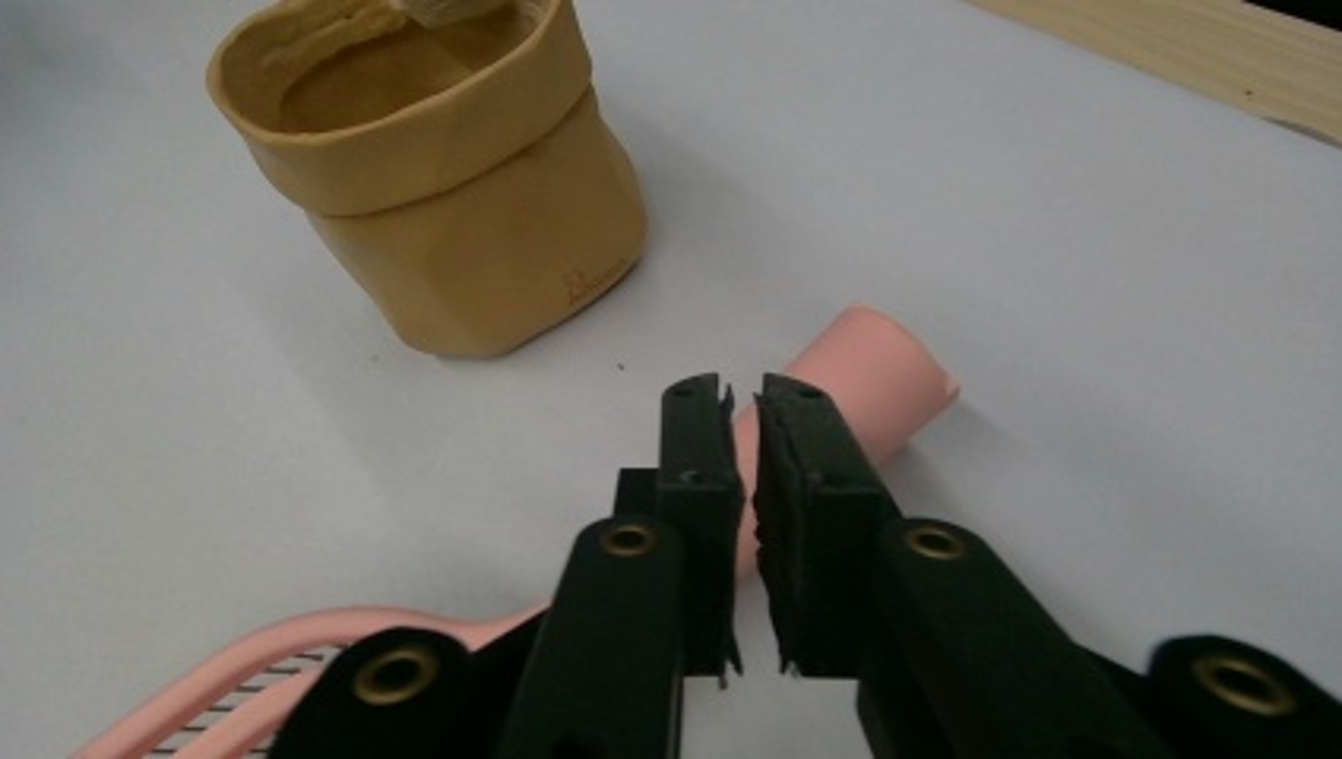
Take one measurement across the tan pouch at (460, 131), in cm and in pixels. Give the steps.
Real size ≈ 6.9 cm
Endpoints: (318, 229), (585, 47)
Size in the image = √((585 - 318)² + (229 - 47)²) = 323 px
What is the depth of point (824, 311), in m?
0.188
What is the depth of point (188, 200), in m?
0.241
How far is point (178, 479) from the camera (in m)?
0.181
